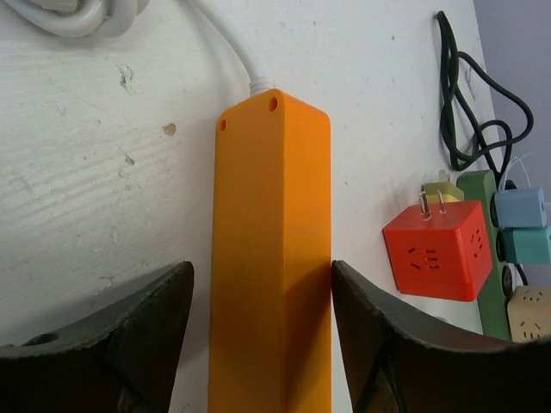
Input: the move from the orange power strip seen at (270, 318) to the red cube socket seen at (439, 249) in camera left/right, up/down, forward/back? Use centimetres. A rough figure will do.
Output: Right 12 centimeters / up 1 centimeter / forward 11 centimeters
Input: Given a maximum jaw aperture of 20 centimeters, is the red cube socket too wide to be grasped between the jaws? Answer yes or no.
Output: No
